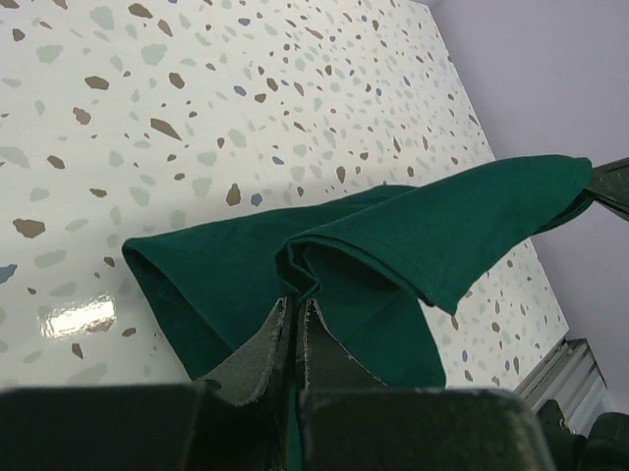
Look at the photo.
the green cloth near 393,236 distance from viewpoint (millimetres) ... 165
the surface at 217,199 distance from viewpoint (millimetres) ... 379
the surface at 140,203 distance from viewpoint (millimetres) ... 335
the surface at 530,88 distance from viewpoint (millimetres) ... 708
